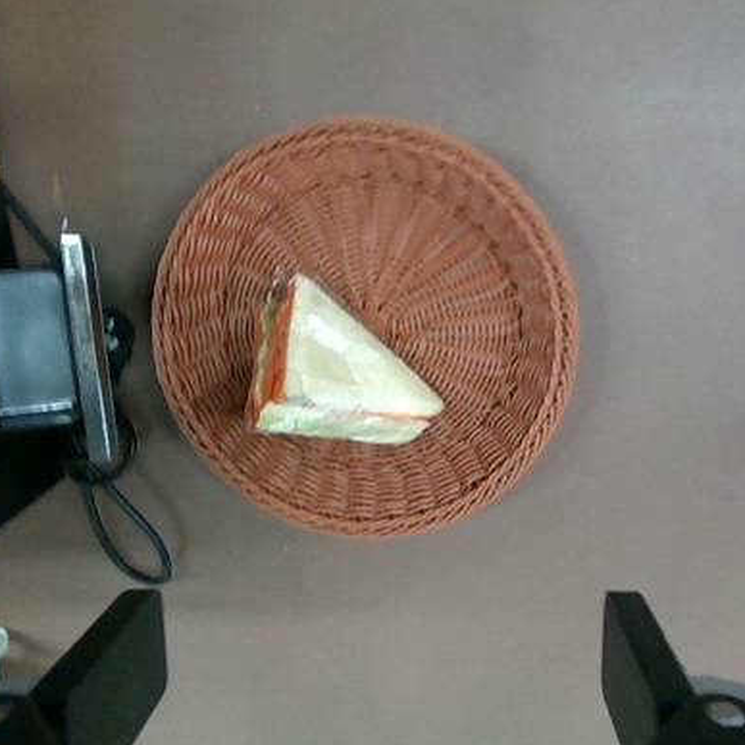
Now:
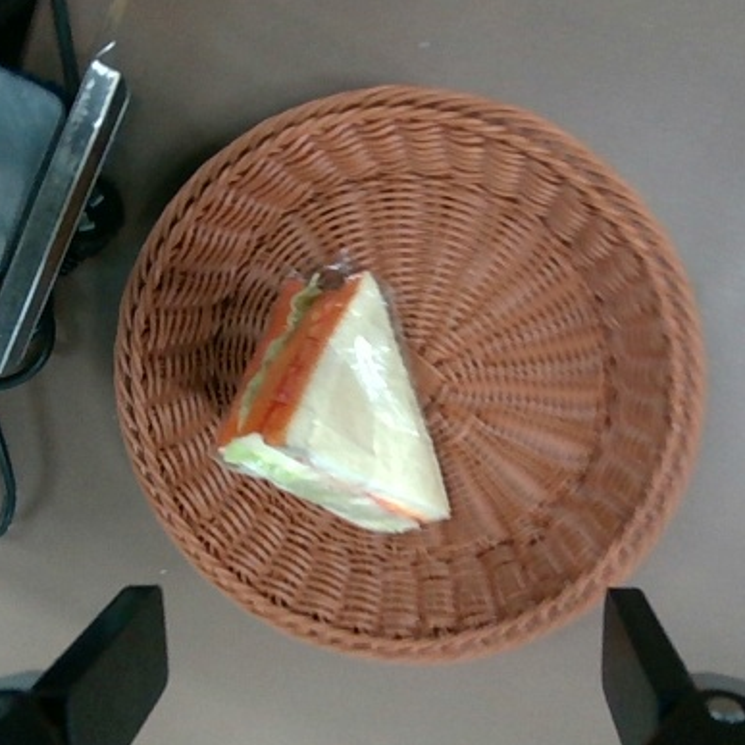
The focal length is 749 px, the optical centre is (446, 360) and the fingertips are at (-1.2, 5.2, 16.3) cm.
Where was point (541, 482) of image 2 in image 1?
[496, 351]
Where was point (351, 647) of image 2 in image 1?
[424, 524]
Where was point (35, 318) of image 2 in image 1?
[112, 414]
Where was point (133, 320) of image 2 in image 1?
[171, 384]
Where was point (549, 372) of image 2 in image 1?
[455, 274]
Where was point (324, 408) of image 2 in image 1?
[304, 367]
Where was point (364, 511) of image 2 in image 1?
[380, 427]
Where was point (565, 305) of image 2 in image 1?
[441, 224]
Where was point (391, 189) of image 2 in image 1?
[287, 212]
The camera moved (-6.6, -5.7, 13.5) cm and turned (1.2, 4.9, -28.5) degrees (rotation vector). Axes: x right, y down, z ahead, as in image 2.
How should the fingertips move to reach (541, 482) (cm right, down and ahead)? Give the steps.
Match in image 1: (496, 351)
Lens distortion: small
Corrected for the turn = (496, 351) rotated by (-1.2, -4.9, 28.5) degrees = (429, 375)
Parallax in x = 429 − 541 = -112 px
Pixels from centre = 429 − 446 = -17 px
Depth = (focal length × move right − pixels from centre × move ahead) ÷ parallax = (749 × (-6.6) − (-17) × 13.5) ÷ (-112) = (-4943.4 − (-229.5)) ÷ (-112) = -4713.9 ÷ (-112) = 42.1 cm
Right of the camera = (x − centre x) × depth ÷ focal length = (541 − 446) × 42.1 ÷ 749 = 5.3 cm
Down from the camera = (y − centre y) × depth ÷ focal length = (482 − 360) × 42.1 ÷ 749 = 6.9 cm
From the fingertips = (right, down, depth) − fingertips = (5.3, 6.9, 42.1) − (-1.2, 5.2, 16.3) = (6.5, 1.7, 25.8) cm
Would the fingertips close on that exact spot? no
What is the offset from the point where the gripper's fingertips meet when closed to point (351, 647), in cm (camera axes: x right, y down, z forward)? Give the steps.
Match in image 1: (424, 524)
Lens distortion: small
Corrected for the turn = (424, 524) rotated by (-1.2, -4.9, 28.5) degrees = (281, 495)
Parallax in y = 495 − 647 = -152 px
Pixels from centre = 495 − 360 = 135 px
Depth = (focal length × move down − pixels from centre × move ahead) ÷ parallax = (749 × (-5.7) − 135 × 13.5) ÷ (-152) = (-4269.3 − 1822.5) ÷ (-152) = -6091.8 ÷ (-152) = 40.1 cm
Right of the camera = (x − centre x) × depth ÷ focal length = (351 − 446) × 40.1 ÷ 749 = -5.1 cm
Down from the camera = (y − centre y) × depth ÷ focal length = (647 − 360) × 40.1 ÷ 749 = 15.4 cm
From the fingertips = (right, down, depth) − fingertips = (-5.1, 15.4, 40.1) − (-1.2, 5.2, 16.3) = (-3.9, 10.2, 23.8) cm
Would the fingertips close on that exact spot? no
